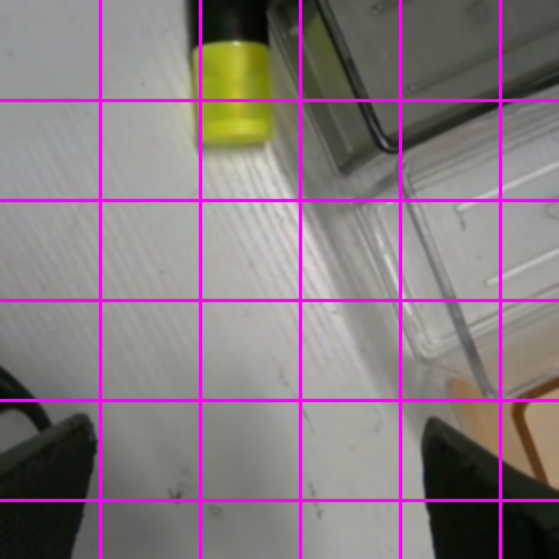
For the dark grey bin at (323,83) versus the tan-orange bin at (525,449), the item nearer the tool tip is the tan-orange bin.
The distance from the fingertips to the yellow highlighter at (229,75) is 5 in.
